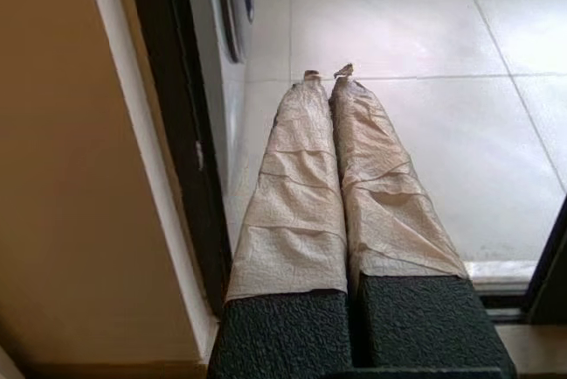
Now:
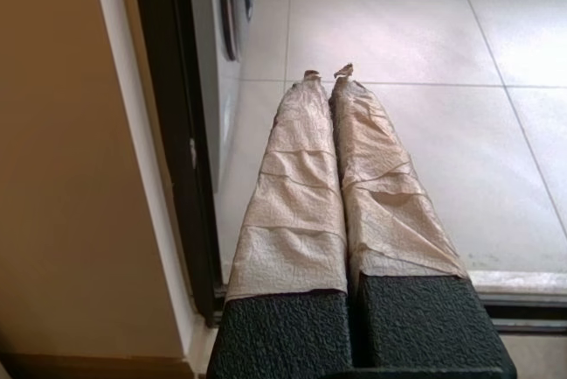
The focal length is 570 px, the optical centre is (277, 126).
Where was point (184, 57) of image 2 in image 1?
[186, 60]
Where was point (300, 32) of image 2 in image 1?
[303, 31]
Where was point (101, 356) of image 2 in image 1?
[119, 361]
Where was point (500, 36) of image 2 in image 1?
[504, 25]
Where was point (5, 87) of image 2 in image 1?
[10, 98]
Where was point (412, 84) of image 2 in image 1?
[418, 77]
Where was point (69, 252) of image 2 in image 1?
[81, 259]
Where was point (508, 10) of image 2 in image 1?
out of view
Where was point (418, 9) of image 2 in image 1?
[421, 2]
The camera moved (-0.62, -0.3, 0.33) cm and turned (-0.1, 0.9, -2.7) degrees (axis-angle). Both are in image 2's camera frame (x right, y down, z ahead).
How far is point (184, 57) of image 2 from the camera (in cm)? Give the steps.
In image 1: (186, 60)
Lens distortion: small
Without the rotation = (186, 60) rotated by (0.1, -0.9, 2.7) degrees = (180, 54)
Shift in x = 180 − 184 = -4 px, too small to triangulate
Depth by eye ≈ 60.4 cm
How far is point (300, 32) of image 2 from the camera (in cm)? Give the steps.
In image 1: (303, 31)
Lens distortion: small
Without the rotation = (303, 31) rotated by (0.1, -0.9, 2.7) degrees = (299, 31)
Shift in x = 299 − 300 = -1 px, too small to triangulate
Depth by eye ≈ 177.1 cm
